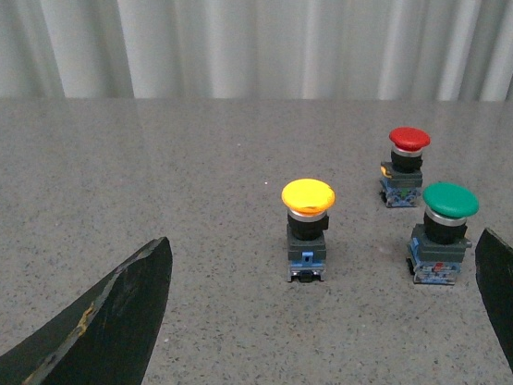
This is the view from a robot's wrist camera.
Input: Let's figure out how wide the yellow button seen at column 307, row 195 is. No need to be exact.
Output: Just about 4 centimetres.
